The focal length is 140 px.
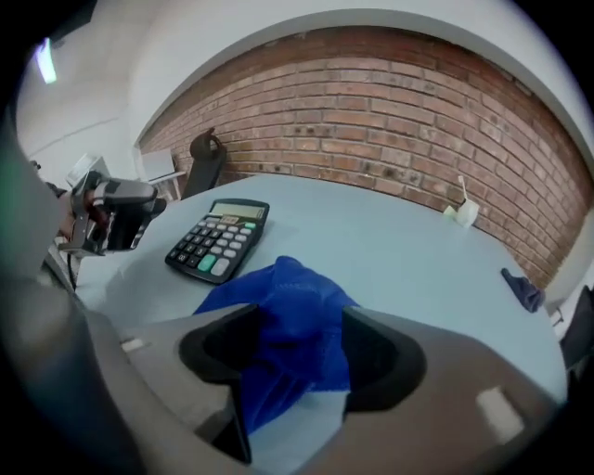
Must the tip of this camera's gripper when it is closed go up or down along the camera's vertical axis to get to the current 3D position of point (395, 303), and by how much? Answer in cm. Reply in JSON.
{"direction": "down", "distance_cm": 2.4}

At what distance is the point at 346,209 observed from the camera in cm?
34.7

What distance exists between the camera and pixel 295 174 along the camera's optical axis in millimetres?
634

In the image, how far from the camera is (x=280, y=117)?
51.5cm

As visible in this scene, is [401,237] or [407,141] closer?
[401,237]

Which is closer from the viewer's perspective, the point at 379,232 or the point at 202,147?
the point at 379,232

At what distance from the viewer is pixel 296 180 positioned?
0.570 m

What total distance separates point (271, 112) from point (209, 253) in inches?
27.43

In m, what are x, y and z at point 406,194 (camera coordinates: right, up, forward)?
(0.423, 0.168, 0.457)

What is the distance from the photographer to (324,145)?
1.671 ft

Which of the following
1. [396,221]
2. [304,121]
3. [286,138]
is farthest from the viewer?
[286,138]

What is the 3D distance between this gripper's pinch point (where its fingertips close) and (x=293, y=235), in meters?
0.147

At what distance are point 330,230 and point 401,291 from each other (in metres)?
0.155

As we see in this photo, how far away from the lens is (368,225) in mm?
280

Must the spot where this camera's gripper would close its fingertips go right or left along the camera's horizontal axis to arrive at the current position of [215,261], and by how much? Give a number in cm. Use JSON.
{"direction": "left", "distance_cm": 9.5}

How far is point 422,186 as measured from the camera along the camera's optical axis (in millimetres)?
412

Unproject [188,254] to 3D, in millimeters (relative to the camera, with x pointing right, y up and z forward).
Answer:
(-146, -23, 158)

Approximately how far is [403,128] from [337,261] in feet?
1.784

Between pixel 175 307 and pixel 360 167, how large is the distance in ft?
2.106

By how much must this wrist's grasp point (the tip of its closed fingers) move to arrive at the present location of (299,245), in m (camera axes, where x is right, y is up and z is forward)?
(0.008, 0.040, 0.114)

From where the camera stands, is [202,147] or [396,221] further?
[202,147]

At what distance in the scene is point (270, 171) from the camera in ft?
2.242

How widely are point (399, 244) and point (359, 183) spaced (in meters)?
0.383

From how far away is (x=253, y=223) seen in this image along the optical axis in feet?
0.674

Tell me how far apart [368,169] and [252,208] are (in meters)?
0.486

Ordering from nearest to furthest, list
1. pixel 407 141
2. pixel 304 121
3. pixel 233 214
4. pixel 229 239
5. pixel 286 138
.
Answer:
pixel 229 239 → pixel 233 214 → pixel 407 141 → pixel 304 121 → pixel 286 138

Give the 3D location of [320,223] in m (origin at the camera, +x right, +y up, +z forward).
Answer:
(0.045, 0.029, 0.282)
